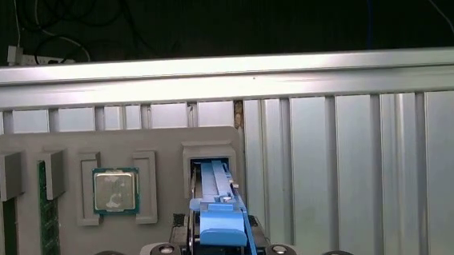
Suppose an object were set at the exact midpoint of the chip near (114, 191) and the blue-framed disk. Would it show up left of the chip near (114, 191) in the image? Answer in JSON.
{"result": "no"}
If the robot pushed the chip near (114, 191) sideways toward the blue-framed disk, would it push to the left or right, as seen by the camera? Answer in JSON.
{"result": "right"}
